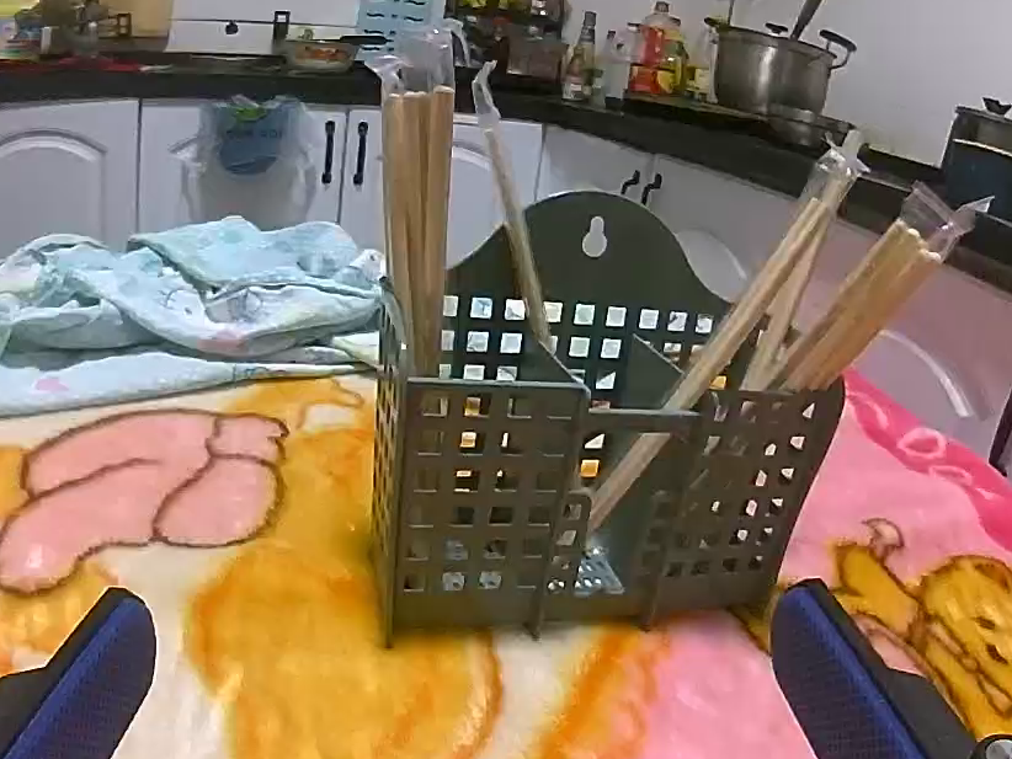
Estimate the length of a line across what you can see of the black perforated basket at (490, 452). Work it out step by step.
True size ≈ 17.5 cm
Edges: (592, 191), (617, 618)
Size in the image = √((617 − 592)² + (618 − 191)²) = 428 px
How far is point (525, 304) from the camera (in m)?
0.305
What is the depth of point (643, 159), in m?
1.156
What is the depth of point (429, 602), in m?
0.277
